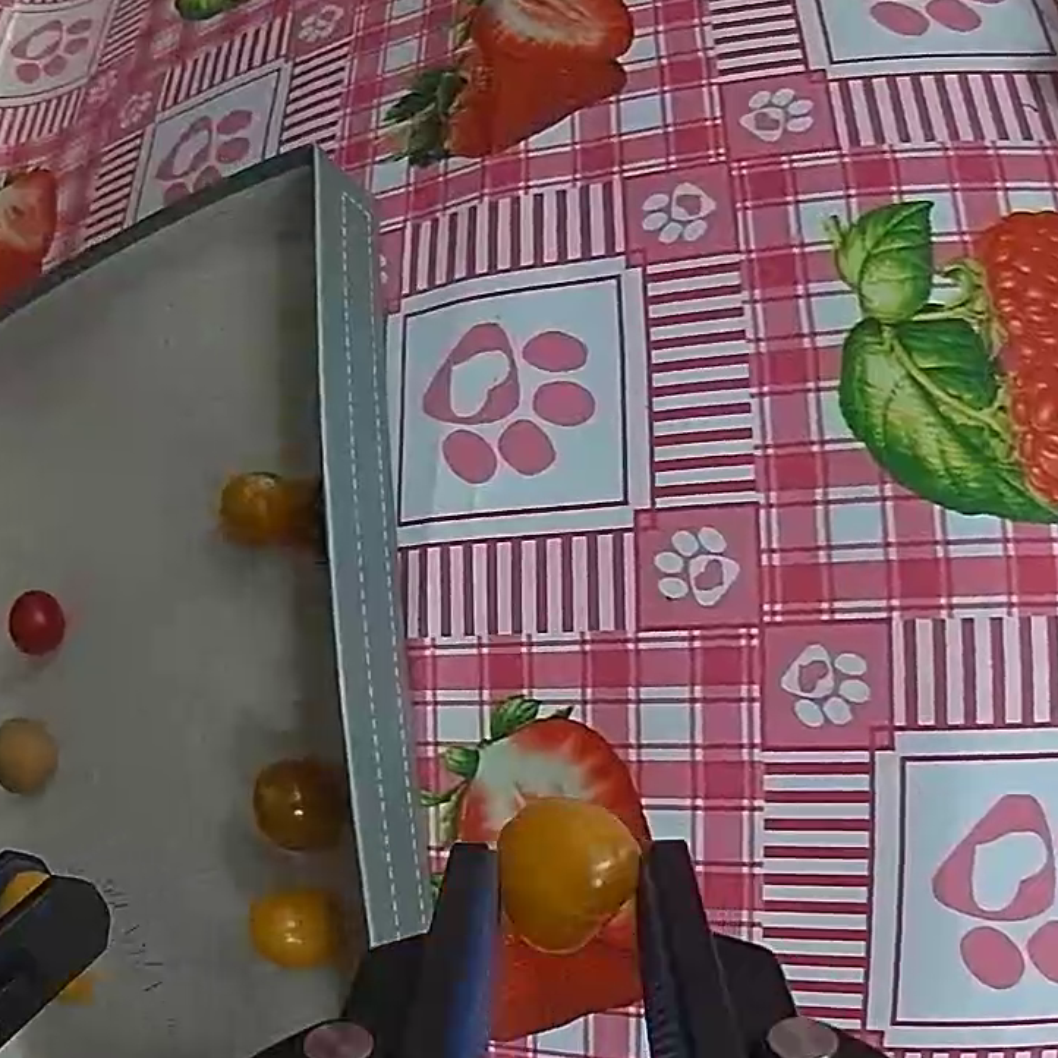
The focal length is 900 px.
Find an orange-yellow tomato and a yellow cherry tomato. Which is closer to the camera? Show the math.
Orange-yellow tomato: pixel (564, 859), depth ≈ 12.0 cm
Yellow cherry tomato: pixel (295, 799), depth ≈ 22.3 cm
Compare the depths: 12.0 < 22.3
Closer to the camera: orange-yellow tomato
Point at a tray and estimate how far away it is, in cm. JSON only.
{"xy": [75, 435], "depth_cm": 28.7}
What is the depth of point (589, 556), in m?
0.22
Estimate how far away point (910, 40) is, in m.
0.20
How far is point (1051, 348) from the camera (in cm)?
18.2
